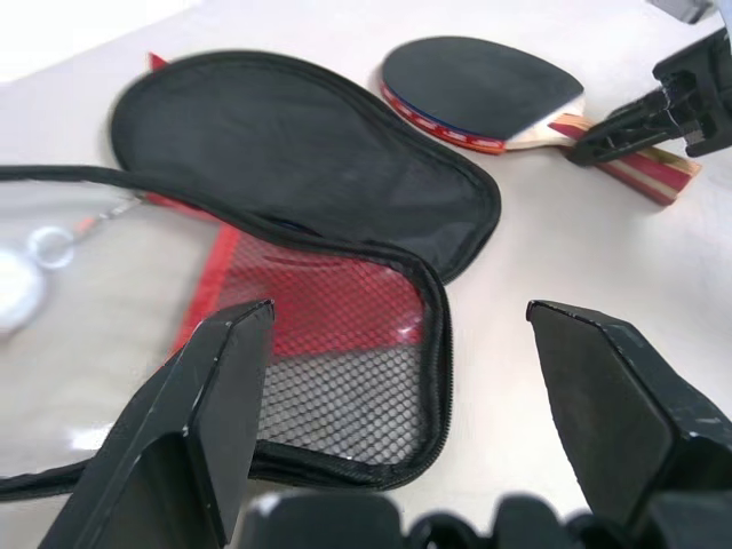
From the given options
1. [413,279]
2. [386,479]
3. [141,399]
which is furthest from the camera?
[413,279]

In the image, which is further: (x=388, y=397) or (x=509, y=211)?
(x=509, y=211)

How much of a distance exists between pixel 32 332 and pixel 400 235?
0.623 feet

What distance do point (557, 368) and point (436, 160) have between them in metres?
0.229

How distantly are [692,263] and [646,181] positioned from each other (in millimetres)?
63

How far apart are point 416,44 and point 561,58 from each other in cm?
13.6

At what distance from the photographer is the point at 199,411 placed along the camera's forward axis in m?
0.062

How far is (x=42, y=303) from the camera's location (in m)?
0.218

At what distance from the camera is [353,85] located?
1.111 ft

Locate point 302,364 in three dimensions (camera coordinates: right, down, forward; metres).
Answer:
(-0.028, 0.039, 0.202)

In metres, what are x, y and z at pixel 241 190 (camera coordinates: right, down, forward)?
(-0.073, -0.051, 0.267)

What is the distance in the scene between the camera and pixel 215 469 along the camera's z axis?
2.56 inches

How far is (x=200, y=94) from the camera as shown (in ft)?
1.066

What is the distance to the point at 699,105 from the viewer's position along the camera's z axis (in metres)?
0.249

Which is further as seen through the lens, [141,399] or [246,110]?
[246,110]

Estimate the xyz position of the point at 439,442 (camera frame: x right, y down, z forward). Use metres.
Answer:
(0.030, 0.067, 0.182)

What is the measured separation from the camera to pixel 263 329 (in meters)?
0.095

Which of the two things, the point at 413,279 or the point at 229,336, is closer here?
the point at 229,336

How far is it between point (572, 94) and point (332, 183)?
215 mm

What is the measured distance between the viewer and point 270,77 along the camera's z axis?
0.348m

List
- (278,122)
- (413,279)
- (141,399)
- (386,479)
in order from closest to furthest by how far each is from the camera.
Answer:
(141,399)
(386,479)
(413,279)
(278,122)

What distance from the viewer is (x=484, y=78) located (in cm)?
36.1

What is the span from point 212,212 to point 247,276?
0.049 m
